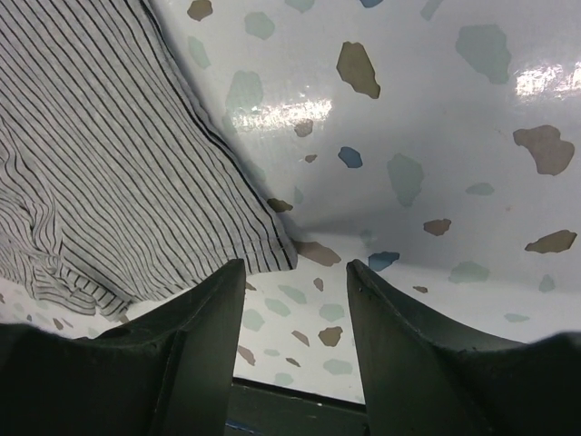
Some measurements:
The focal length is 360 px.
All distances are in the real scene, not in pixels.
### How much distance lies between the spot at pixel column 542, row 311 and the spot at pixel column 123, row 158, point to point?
~20.1 cm

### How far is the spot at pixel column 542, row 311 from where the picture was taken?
~14.2 cm

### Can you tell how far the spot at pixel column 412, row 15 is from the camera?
~10.2 cm

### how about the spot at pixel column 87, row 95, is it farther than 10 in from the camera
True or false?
false

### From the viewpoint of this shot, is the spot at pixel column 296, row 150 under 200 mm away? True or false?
true

